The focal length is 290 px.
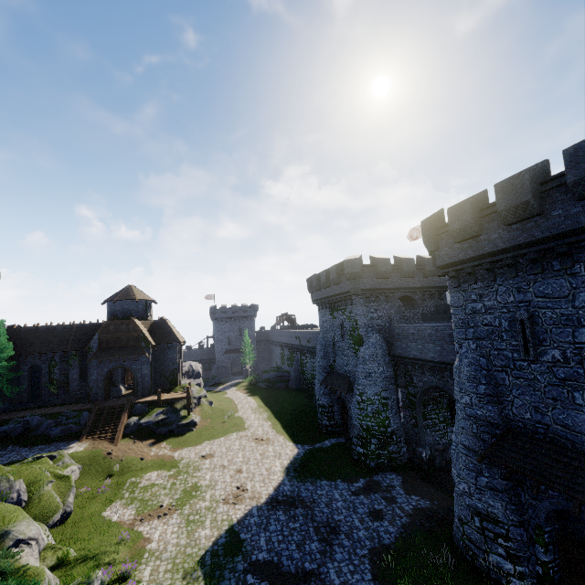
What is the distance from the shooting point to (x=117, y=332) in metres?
34.2

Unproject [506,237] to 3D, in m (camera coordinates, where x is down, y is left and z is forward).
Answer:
(-2.35, -9.11, 12.44)

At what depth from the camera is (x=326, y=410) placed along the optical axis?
31.8m

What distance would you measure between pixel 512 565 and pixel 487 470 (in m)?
3.60

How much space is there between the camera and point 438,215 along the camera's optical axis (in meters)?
16.1

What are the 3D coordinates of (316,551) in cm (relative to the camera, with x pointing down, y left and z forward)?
(1326, -124, 1497)

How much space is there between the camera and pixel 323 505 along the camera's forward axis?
1862 centimetres

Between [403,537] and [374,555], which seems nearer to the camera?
[374,555]

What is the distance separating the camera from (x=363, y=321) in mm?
25781

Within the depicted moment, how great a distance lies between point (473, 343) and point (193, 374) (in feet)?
134

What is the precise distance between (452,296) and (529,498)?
9.29m

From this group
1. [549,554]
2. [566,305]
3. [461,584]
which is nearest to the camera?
[566,305]

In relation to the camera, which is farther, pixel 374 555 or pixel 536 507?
pixel 374 555

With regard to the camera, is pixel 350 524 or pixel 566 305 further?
pixel 350 524

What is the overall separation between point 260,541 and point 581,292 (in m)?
18.6

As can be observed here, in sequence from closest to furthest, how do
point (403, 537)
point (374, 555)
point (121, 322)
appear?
point (374, 555)
point (403, 537)
point (121, 322)

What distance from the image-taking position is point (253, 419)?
36.2 m

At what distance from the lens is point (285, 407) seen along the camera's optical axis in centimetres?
4025

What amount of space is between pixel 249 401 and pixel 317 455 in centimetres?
2098

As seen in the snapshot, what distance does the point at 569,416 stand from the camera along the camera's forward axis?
1091cm

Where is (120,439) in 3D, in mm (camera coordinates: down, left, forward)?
(13699, 16089, 27312)

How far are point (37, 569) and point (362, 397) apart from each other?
20863 millimetres

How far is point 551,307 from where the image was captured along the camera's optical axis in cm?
1135
